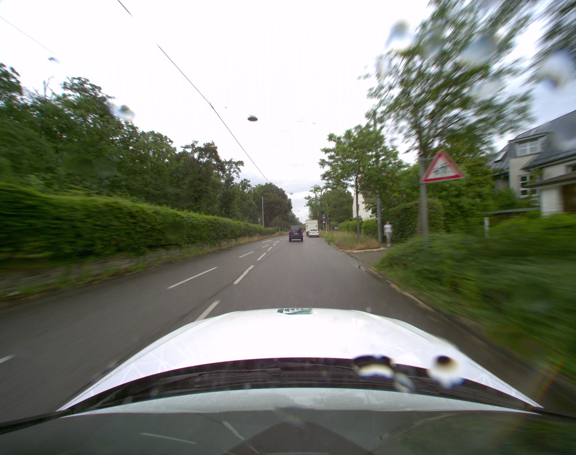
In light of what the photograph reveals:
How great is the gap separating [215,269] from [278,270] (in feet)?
7.75

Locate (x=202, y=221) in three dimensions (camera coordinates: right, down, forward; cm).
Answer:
(-606, -30, 1457)

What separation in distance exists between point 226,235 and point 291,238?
7557 mm

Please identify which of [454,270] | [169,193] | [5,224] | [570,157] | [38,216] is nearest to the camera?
[454,270]

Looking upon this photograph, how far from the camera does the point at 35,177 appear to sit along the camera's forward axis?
11877 millimetres

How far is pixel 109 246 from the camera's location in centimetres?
796

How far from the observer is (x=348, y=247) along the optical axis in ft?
45.1

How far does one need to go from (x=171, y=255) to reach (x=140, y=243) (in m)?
2.30

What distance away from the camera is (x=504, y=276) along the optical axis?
3.04 m

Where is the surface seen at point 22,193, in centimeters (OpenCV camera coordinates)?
(-658, -79, 526)

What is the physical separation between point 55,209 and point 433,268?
31.6ft

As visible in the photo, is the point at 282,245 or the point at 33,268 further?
the point at 282,245

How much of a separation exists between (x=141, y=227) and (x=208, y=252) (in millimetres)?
6120

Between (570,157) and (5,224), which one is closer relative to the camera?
(5,224)

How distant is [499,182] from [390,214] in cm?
1166

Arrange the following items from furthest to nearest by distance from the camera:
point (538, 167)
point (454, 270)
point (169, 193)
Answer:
1. point (169, 193)
2. point (538, 167)
3. point (454, 270)

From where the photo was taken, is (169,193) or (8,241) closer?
(8,241)

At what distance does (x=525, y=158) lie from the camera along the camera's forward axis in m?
16.7

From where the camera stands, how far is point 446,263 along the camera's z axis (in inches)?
166

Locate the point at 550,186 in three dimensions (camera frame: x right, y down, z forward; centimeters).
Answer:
(1304, -201, 1089)

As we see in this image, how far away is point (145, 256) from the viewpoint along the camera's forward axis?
31.8 feet

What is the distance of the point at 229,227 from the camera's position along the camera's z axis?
19.5 m

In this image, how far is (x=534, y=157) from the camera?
53.9 feet
